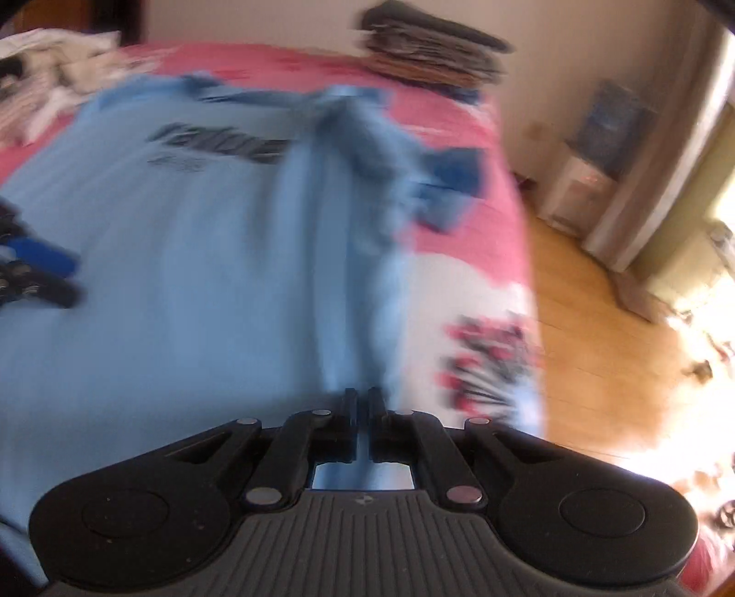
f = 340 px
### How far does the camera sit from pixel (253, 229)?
21.9 centimeters

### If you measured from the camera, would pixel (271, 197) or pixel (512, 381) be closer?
Pixel (512, 381)

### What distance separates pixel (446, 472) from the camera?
6.5 centimeters

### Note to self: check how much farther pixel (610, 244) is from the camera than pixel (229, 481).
110.6 centimeters

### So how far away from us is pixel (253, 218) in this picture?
22.5 centimeters

